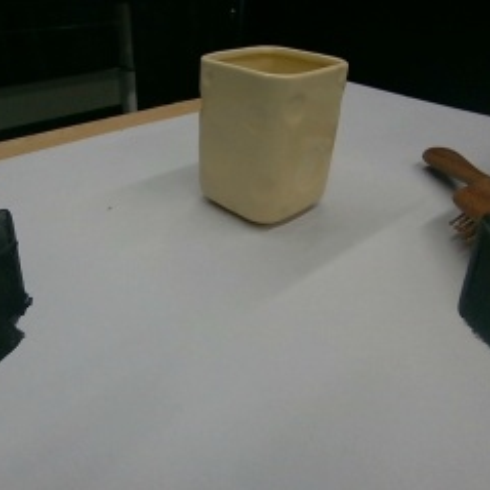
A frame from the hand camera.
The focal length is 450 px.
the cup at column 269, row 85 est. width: 0.095 m
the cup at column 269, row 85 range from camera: 0.267 m
